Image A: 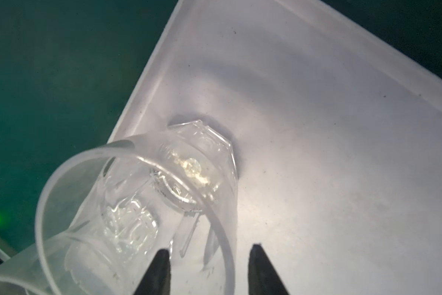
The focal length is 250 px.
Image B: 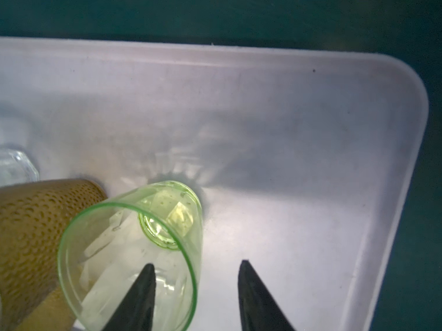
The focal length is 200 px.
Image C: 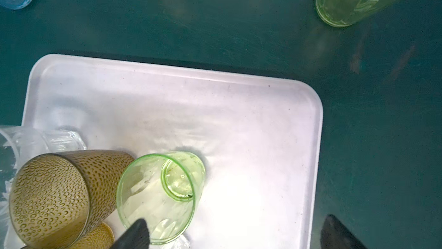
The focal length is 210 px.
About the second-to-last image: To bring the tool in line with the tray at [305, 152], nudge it right.
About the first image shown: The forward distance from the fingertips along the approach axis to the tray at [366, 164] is 6.0 cm.
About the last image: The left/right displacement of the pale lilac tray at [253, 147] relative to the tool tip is 3.1 cm to the right.
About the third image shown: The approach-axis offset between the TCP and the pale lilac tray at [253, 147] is 14.6 cm.
